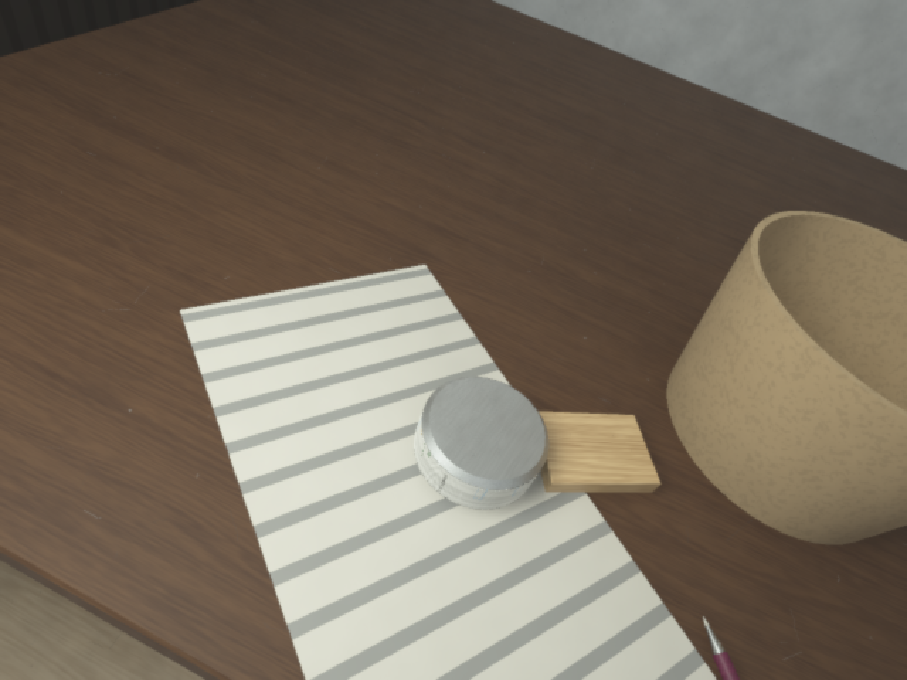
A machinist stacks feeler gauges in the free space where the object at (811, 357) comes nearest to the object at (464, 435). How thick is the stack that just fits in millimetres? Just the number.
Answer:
125
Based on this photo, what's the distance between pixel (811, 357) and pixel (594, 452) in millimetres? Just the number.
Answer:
144
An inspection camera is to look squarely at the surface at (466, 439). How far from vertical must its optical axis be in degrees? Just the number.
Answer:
0
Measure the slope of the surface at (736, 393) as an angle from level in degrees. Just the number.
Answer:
83
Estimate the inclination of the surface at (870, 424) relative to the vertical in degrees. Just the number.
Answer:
6
